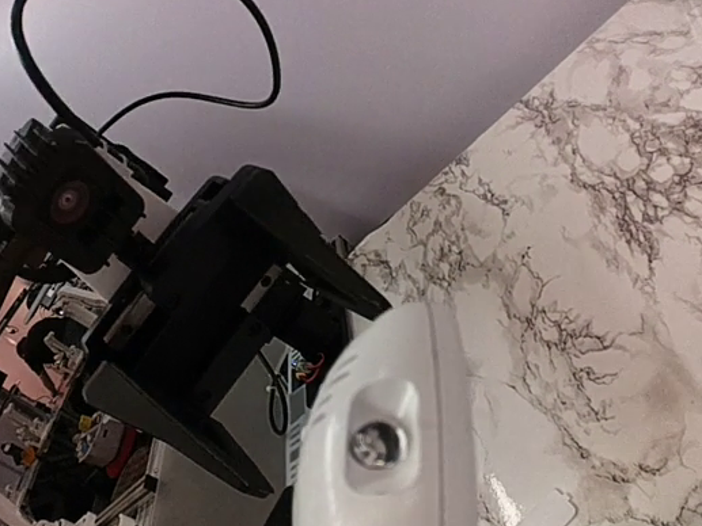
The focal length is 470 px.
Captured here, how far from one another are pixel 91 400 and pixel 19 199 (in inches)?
3.20

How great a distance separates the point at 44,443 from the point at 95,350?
3164mm

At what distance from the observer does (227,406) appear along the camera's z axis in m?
0.70

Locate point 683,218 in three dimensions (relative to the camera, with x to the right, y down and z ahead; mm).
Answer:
(260, -35, 301)

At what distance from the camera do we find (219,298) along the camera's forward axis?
0.643ft

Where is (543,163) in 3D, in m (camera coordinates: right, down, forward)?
(0.211, -0.109, 0.476)

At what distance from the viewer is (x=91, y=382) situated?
6.14 inches

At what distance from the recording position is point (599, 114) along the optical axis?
447 millimetres

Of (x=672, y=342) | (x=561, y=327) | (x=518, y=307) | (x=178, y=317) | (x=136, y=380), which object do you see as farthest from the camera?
(x=518, y=307)

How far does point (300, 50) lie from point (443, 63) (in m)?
0.20

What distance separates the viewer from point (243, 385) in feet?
2.32

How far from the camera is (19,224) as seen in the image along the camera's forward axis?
11.8 cm

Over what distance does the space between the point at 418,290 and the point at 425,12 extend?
1.262 ft

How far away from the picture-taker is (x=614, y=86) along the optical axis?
451 millimetres

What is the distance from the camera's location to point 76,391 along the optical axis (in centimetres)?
300.8

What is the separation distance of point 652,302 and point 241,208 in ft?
0.94

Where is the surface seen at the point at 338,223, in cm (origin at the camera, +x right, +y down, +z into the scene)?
(-1.9, -6.3, 74.0)

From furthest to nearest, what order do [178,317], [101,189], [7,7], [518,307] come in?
1. [7,7]
2. [518,307]
3. [178,317]
4. [101,189]

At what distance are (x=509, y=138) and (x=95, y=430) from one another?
231.7 centimetres

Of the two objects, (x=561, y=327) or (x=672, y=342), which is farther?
(x=561, y=327)

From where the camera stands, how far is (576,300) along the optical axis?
346mm

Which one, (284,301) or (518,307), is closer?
(518,307)

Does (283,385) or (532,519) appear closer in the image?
(532,519)
